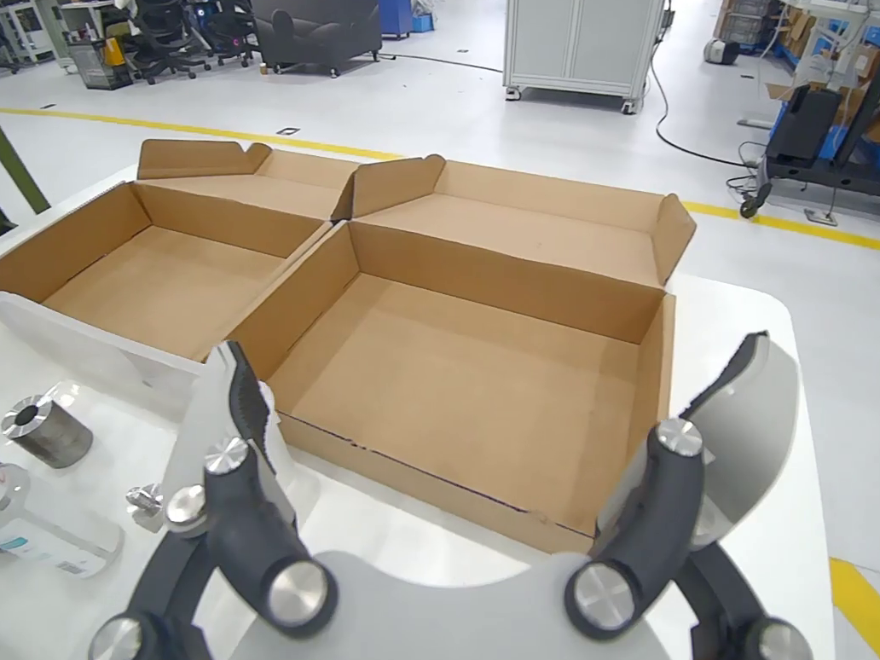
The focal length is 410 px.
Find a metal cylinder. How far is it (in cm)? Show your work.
Location: (47, 431)
Endpoints: (28, 452), (66, 412)
Size in pixels = √((66 − 28)² + (452 − 412)²) = 55 px
True size ≈ 3.9 cm
Depth = focal length × true size / size in pixels = 410 × 3.9 / 55 = 29.1 cm
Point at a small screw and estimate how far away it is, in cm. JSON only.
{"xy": [141, 494], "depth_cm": 24.5}
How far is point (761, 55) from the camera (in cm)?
340.4
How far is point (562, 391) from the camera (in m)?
0.351
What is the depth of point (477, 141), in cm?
224.4
